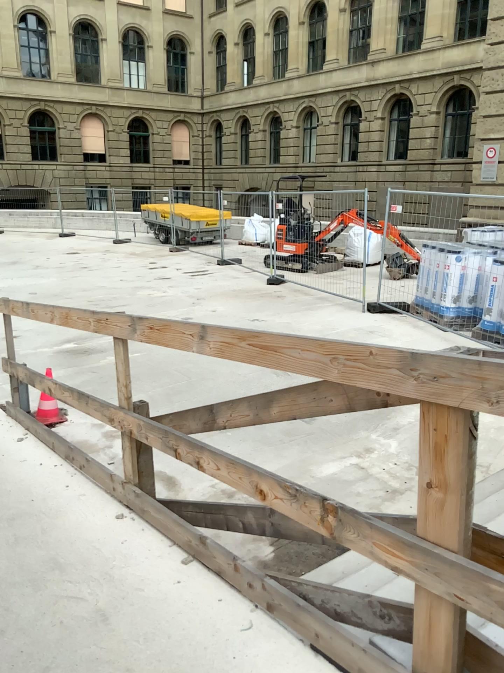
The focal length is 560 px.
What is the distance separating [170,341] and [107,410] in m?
0.87

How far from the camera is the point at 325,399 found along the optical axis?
1.90 meters

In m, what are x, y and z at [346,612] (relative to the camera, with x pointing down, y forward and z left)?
(1.00, 2.00, -0.34)

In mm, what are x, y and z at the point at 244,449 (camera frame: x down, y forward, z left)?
(987, 4770, 77)

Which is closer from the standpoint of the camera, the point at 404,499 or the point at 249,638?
the point at 249,638

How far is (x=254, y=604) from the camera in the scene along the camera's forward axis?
2.15m

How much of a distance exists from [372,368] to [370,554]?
567 mm

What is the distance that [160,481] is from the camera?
4207 millimetres

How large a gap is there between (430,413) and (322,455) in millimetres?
3295

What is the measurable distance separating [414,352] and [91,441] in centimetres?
390

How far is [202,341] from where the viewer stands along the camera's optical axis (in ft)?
7.02

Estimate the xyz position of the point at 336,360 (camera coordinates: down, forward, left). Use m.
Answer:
(0.07, 1.61, -0.24)

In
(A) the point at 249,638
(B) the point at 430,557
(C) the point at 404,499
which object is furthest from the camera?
(C) the point at 404,499

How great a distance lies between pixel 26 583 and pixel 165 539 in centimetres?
63

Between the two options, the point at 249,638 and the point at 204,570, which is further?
the point at 204,570

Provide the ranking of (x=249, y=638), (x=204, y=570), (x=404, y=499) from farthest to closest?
1. (x=404, y=499)
2. (x=204, y=570)
3. (x=249, y=638)

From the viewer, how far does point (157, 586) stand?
91.3 inches

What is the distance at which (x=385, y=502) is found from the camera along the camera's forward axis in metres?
3.97

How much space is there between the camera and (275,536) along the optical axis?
3.55 m

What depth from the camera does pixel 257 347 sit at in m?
1.89

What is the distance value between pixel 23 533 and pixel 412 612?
201 cm

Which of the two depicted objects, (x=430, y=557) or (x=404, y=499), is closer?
(x=430, y=557)

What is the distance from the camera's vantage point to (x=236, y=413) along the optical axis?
2344 millimetres
